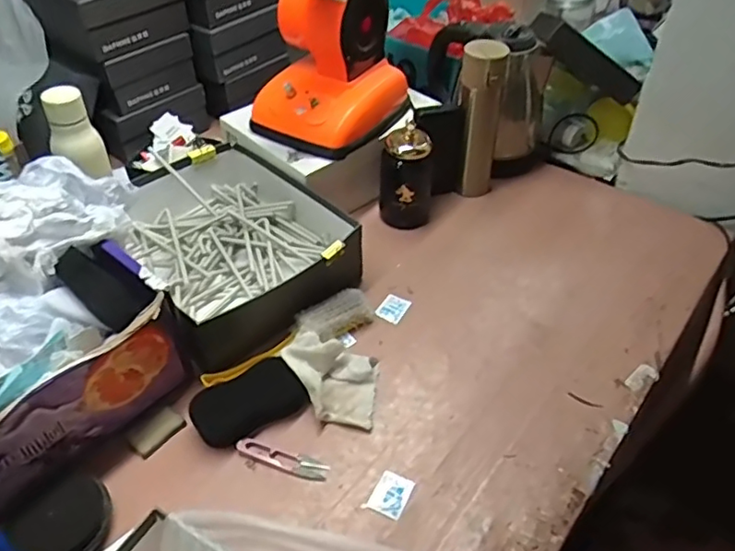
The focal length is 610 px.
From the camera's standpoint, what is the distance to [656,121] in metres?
0.890

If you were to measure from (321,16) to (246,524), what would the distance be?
2.149 ft

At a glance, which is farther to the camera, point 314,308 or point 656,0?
point 656,0

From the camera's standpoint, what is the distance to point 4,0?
984 mm

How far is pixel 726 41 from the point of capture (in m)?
0.559

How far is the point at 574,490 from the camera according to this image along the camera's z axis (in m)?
0.618

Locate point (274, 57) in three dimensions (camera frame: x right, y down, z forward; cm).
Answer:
(-17.4, -40.8, 113.5)

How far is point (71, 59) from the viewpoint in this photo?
3.163ft

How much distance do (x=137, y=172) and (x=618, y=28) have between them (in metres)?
0.904

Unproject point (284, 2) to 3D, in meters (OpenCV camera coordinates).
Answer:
(-0.118, -0.388, 0.861)

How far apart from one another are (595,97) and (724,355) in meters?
0.458

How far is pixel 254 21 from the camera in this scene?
1.063 meters

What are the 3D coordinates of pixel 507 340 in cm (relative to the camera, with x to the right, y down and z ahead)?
(17.9, 8.3, 77.3)

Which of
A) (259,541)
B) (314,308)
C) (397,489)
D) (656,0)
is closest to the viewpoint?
(259,541)

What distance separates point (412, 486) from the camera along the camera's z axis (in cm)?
63.3

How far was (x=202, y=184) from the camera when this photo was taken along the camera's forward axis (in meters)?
0.954

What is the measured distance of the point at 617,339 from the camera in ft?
2.504

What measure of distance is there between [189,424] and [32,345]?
0.181m

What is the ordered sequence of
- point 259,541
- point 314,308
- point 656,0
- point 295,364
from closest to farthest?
point 259,541 → point 295,364 → point 314,308 → point 656,0

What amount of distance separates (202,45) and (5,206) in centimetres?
50.3

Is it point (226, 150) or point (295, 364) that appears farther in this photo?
point (226, 150)

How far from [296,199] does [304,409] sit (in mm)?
327

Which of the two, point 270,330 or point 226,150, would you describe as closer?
point 270,330
